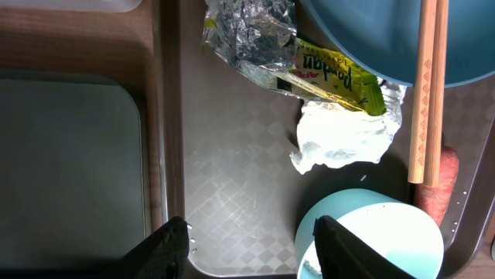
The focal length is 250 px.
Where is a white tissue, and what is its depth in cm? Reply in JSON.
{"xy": [344, 136], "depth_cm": 17.6}
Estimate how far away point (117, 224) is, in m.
0.21
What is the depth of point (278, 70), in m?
0.14
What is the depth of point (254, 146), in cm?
20.2
